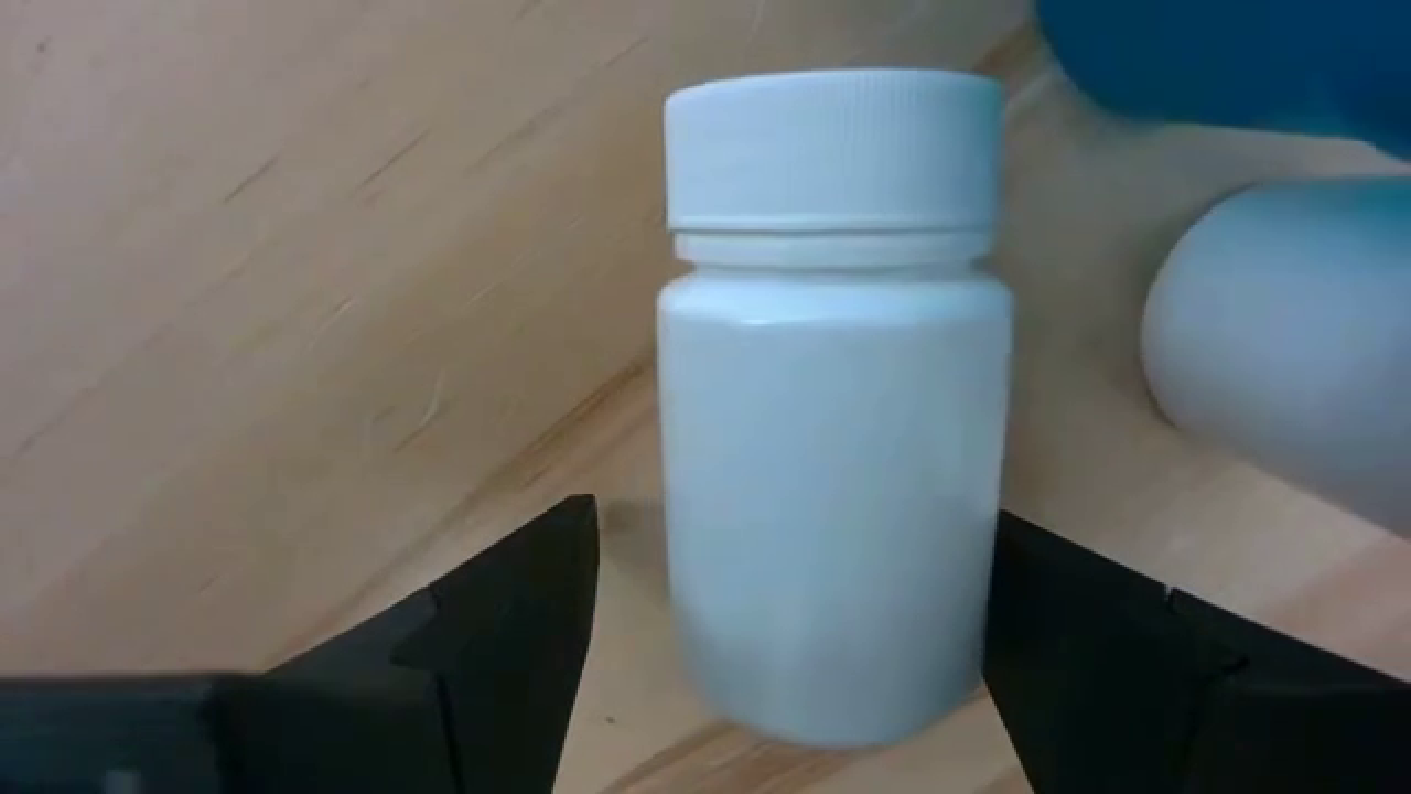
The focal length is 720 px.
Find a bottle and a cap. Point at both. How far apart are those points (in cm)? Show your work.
Bottle: pixel (834, 316), depth ≈ 6.8 cm
Cap: pixel (854, 151), depth ≈ 6.6 cm
Difference in the image plane ≈ 1.5 cm
Depth difference = 6.8 - 6.6 = 0.2 cm
Straight-line distance = sqrt(difference in the image plane^2 + depth difference^2) = sqrt(1.5^2 + 0.2^2) = 1.5 cm
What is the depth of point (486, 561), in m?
0.082
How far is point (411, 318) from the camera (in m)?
0.103
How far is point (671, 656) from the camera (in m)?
0.121
